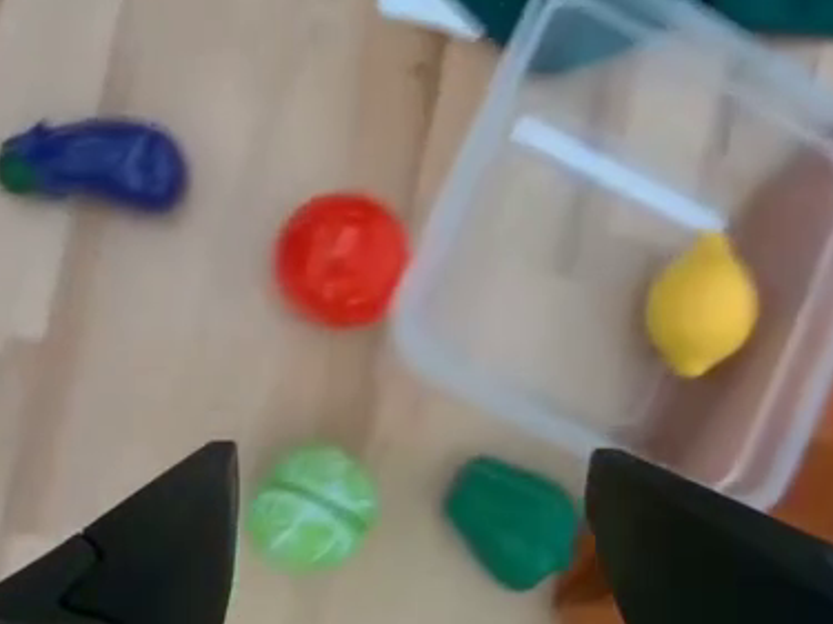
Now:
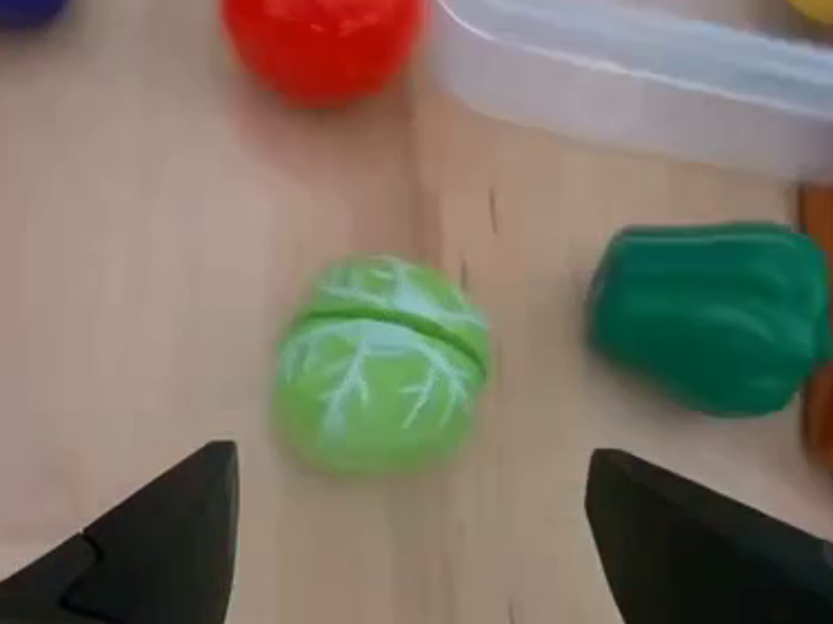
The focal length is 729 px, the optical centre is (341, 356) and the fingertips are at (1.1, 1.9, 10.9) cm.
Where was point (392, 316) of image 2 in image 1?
[322, 501]
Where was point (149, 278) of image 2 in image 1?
[190, 401]
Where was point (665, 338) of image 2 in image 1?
[477, 535]
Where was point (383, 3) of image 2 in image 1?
[375, 290]
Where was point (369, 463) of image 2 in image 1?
[289, 570]
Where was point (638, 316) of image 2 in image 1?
[468, 515]
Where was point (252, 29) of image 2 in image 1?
[292, 279]
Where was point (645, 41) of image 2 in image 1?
[494, 401]
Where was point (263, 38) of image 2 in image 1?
[297, 287]
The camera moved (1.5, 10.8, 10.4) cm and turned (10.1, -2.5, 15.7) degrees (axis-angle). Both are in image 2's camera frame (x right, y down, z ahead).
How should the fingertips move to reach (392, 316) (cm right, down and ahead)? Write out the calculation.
Same point in image 1: (322, 501)
Lens distortion: small
Without the rotation = (322, 501) rotated by (-10.1, 2.5, -15.7) degrees = (414, 635)
Disparity in y = 635 - 316 = 319 px
Pixels from centre = 635 - 356 = 279 px
Depth = (focal length * move down - pixels from centre * move ahead) / disparity = (729 * 10.8 - 279 * 10.4) / 319 = (7873.2 - 2901.6) / 319 = 4971.6 / 319 = 15.6 cm
Right of the camera = (x - centre x) * depth / focal length = (392 - 341) * 15.6 / 729 = 1.1 cm
Down from the camera = (y - centre y) * depth / focal length = (316 - 356) * 15.6 / 729 = -0.9 cm
From the fingertips = (right, down, depth) - fingertips = (1.1, -0.9, 15.6) - (1.1, 1.9, 10.9) = (0.0, -2.8, 4.7) cm
Would the fingertips close on that exact spot? no
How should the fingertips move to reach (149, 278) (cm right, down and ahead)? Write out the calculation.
Same point in image 1: (190, 401)
Lens distortion: small
Without the rotation = (190, 401) rotated by (-10.1, 2.5, -15.7) degrees = (254, 567)
Disparity in y = 567 - 278 = 289 px
Pixels from centre = 567 - 356 = 211 px
Depth = (focal length * move down - pixels from centre * move ahead) / disparity = (729 * 10.8 - 211 * 10.4) / 289 = (7873.2 - 2194.4) / 289 = 5678.8 / 289 = 19.6 cm
Right of the camera = (x - centre x) * depth / focal length = (149 - 341) * 19.6 / 729 = -5.2 cm
Down from the camera = (y - centre y) * depth / focal length = (278 - 356) * 19.6 / 729 = -2.1 cm
From the fingertips = (right, down, depth) - fingertips = (-5.2, -2.1, 19.6) - (1.1, 1.9, 10.9) = (-6.3, -4.0, 8.7) cm
Would the fingertips close on that exact spot? no
